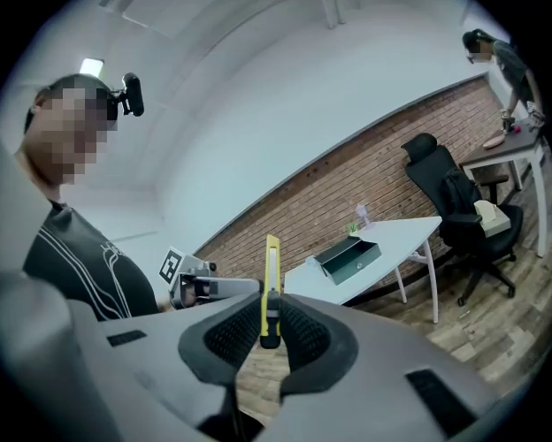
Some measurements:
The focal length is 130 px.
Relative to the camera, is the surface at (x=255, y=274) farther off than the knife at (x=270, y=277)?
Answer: Yes
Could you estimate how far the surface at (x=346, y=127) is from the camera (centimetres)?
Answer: Roughly 85.8 centimetres
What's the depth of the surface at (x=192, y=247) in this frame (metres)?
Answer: Roughly 1.667 metres
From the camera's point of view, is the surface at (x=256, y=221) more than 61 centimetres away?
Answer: Yes
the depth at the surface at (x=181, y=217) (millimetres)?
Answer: Roughly 1680 millimetres
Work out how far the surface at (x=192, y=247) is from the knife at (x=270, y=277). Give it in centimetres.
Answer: Roughly 196.8 centimetres
